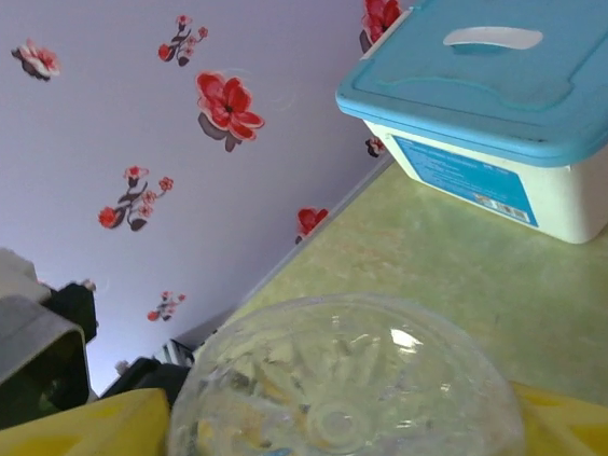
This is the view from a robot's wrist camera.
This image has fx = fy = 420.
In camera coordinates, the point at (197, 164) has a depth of 62.8 cm.
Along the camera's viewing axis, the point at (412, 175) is 60.5 cm out.
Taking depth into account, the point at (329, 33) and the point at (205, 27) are 18.3 cm apart.
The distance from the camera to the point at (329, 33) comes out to 62.5 cm.
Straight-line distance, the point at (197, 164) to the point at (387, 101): 30.2 cm.
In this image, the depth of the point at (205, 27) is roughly 55.3 cm.
